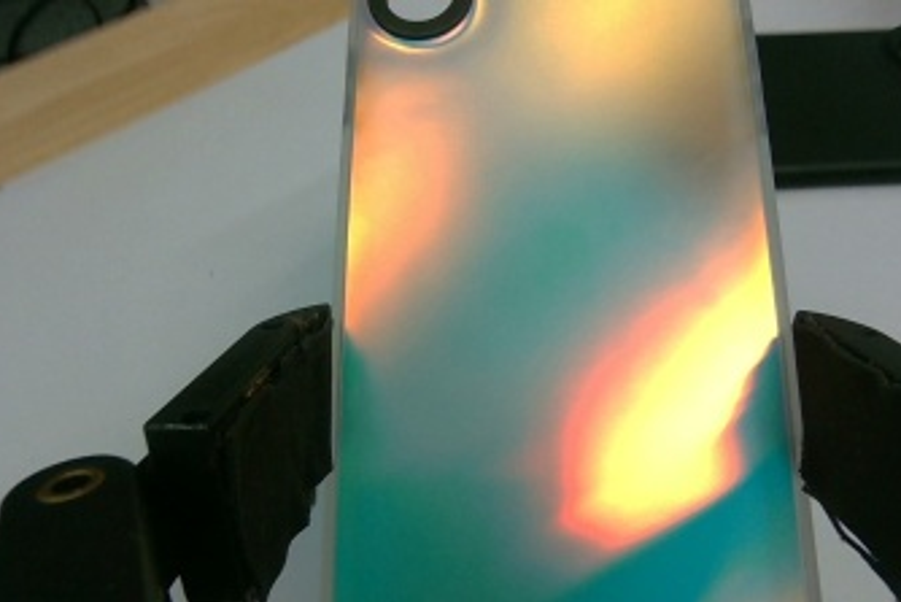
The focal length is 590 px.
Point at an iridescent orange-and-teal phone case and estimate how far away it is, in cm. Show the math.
Location: (554, 336)
Edge pixels: (343, 323), (786, 323)
Size in pixels = 786 − 343 = 443 px
Real size ≈ 6.7 cm
Depth = focal length × real size / size in pixels = 590 × 6.7 / 443 = 8.9 cm
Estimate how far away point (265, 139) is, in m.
0.240
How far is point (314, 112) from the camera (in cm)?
24.7
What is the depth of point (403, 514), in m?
0.085
